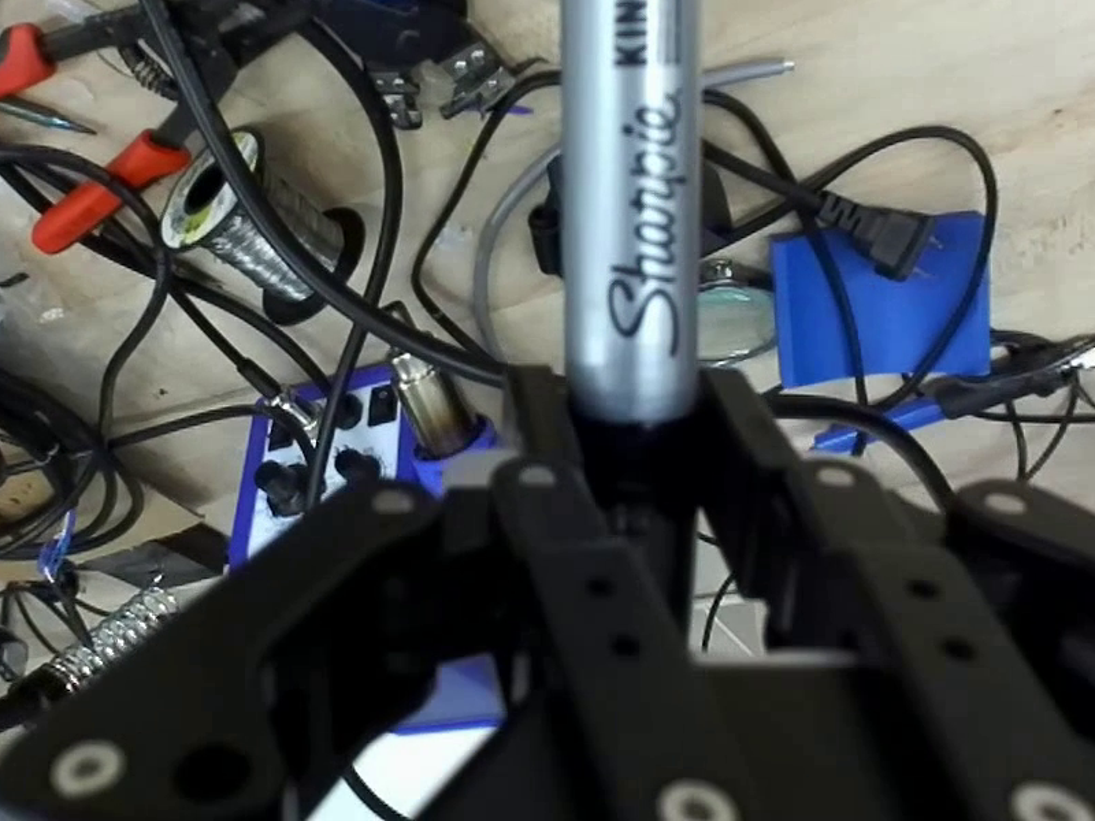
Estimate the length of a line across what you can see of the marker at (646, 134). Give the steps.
Real size ≈ 1.9 cm
Edge pixels: (563, 134), (700, 134)
Apparent size = 700 - 563 = 137 px
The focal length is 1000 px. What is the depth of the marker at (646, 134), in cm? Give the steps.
Depth = focal length * real size / apparent size = 1000 * 1.9 / 137 = 13.9 cm
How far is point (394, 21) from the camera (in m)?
0.317
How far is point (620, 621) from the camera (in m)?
0.093
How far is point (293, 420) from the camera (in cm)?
46.6
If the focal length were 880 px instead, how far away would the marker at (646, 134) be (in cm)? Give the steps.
Depth = focal length * real size / apparent size = 880 * 1.9 / 137 = 12.2 cm
